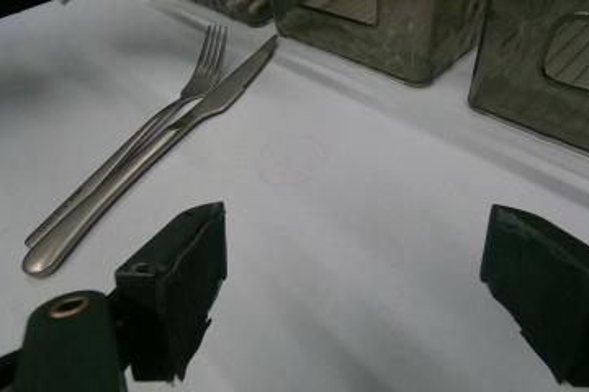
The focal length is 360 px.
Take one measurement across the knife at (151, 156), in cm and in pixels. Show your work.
Physical size ≈ 22.5 cm
Endpoints: (27, 274), (277, 38)
Apparent size = √((277 - 27)² + (274 - 38)²) = 344 px
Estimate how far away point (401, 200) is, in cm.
17.0
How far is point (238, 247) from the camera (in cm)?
16.6
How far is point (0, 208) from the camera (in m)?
0.209
